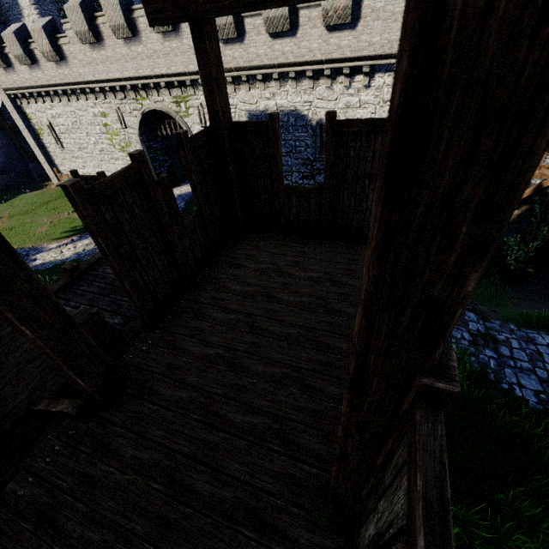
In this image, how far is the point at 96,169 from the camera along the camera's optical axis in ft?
85.2

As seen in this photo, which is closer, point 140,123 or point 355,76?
point 355,76

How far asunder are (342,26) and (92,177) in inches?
552

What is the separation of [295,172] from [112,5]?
14028 mm

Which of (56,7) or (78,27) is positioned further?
(56,7)

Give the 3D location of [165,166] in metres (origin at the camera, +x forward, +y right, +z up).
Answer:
(24.94, -9.94, 9.78)

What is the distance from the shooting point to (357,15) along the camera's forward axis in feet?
42.4

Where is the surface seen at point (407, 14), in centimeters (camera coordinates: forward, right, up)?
(41, 20, 39)

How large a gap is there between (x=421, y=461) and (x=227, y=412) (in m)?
2.63

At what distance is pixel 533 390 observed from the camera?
5793 millimetres

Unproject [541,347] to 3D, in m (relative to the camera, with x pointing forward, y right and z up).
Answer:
(6.85, 6.67, -1.83)

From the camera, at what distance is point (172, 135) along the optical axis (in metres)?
23.7

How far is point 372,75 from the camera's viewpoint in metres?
14.5

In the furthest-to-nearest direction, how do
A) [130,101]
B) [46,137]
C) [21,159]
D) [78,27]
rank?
[21,159]
[46,137]
[130,101]
[78,27]

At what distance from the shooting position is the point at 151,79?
60.1ft

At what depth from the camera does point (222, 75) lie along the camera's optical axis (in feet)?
14.1

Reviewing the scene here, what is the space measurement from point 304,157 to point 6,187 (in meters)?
31.7

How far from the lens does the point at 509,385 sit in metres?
5.87

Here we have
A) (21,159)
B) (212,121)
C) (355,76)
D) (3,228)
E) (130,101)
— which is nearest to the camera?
(212,121)

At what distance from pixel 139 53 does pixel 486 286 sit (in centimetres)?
2352

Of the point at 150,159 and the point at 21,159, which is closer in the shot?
the point at 150,159

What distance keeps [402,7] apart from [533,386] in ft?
51.5

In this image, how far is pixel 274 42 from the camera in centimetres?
1466
